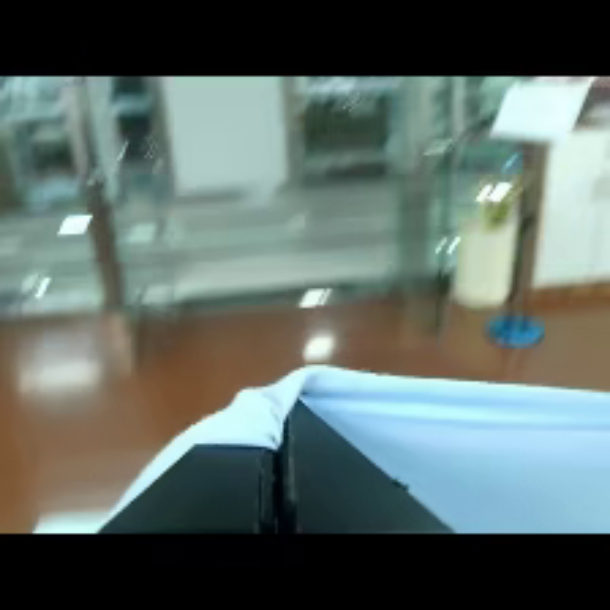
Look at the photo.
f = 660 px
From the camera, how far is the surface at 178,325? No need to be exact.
About 1.4 metres
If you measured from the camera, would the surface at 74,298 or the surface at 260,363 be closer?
The surface at 260,363
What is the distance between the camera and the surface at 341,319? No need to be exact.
About 1.4 metres
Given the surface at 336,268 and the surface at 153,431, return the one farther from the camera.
The surface at 336,268
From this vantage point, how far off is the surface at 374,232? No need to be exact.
About 1.5 metres
